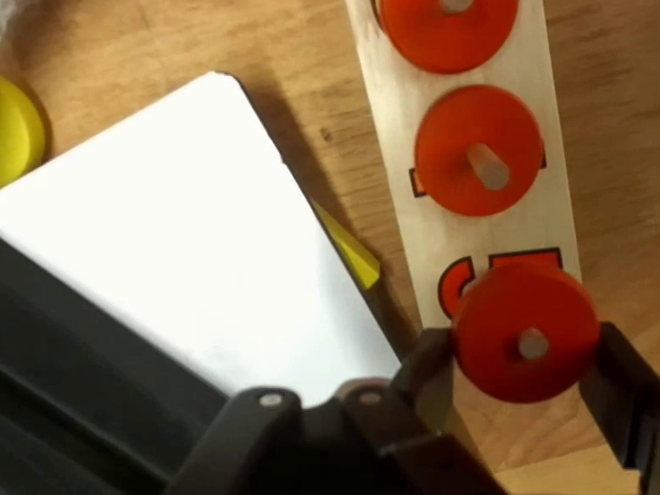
To move the red-orange disc near (478,116) onto the spot where the orange disc near (526,300) is, which way and how far in camera left/right, up/down and forward/back?
right 0.3 inches, down 2.0 inches, back 0.9 inches

Is the red-orange disc near (478,116) less than 2 inches in width? Return a boolean.
true

Does the orange disc near (526,300) span less than 2 inches in width? Return a boolean.
true

